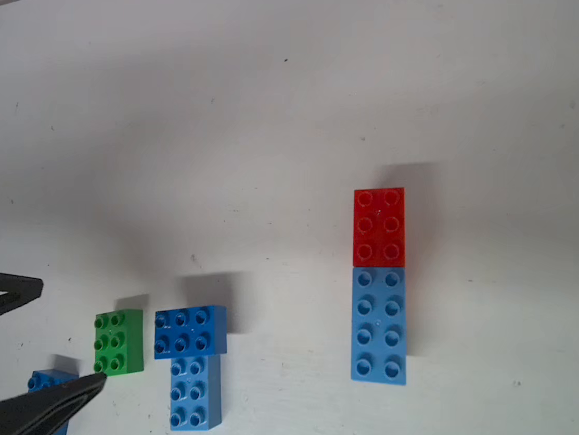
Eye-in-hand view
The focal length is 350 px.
(1) Is distance camera to the spot at pixel [446, 40] smaller than 6.1 in? True or false?
Solution: False
(2) What is the distance between the red brick at [377, 226] and the long light blue brick at [377, 326], measured point to point? Roughly is fine.
Solution: Around 2 in
(3) How far is the red brick at [377, 226] from where the picture was taken? Roughly is fine.
Solution: Around 9 in
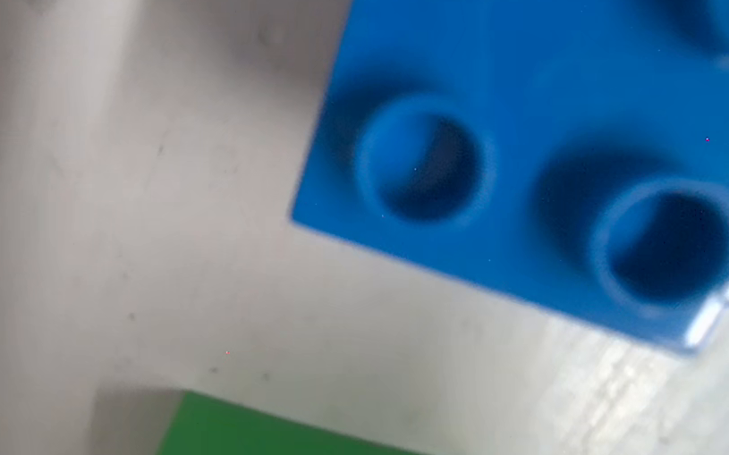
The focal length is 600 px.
(4) Is distance camera to the spot at pixel [78, 62] smaller than 1.2 in? True or false?
Solution: False
(5) What is the distance between the spot at pixel [173, 349] and the spot at pixel [547, 319], measured point to point? Roughly is fine.
Solution: Around 2 in
(6) How far is the spot at pixel [547, 319] from where the picture was taken? Roughly is fine.
Solution: Around 4 in
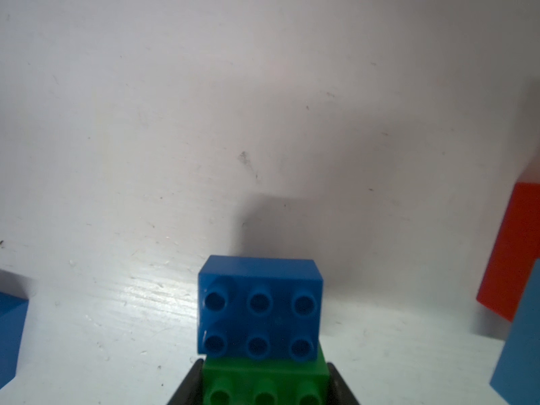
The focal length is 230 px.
(7) Is distance camera to the spot at pixel [417, 141] smaller than 2 in? True or false?
Solution: False
(8) What is the distance between the spot at pixel [427, 124] and the dark blue brick at [259, 312], measured point to point? Roughly is fine.
Solution: Around 5 in
(9) How far is the dark blue brick at [259, 312] from where the picture was taken? Roughly is fine.
Solution: Around 3 in
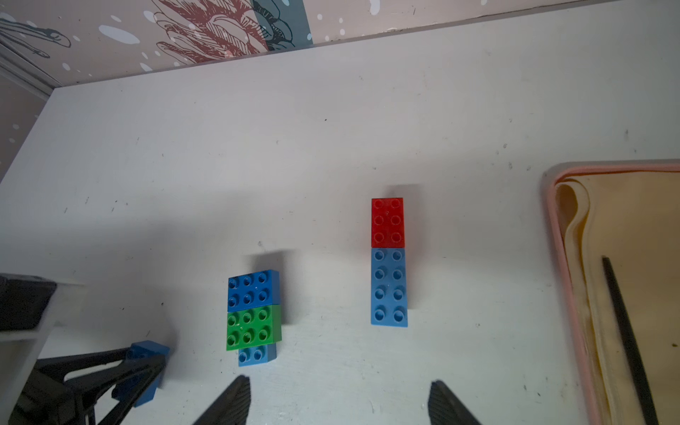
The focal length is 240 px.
(10) Is distance camera to the green brick at [253, 328] smaller than 20 in? True or false?
Solution: True
(11) What is the distance between the spot at pixel [458, 217] and the green brick at [253, 328], measured point to point? Roughly is fine.
Solution: Around 9 in
(12) How far is the spot at pixel [584, 346] from where the picture was taken? Roughly is fine.
Solution: Around 8 in
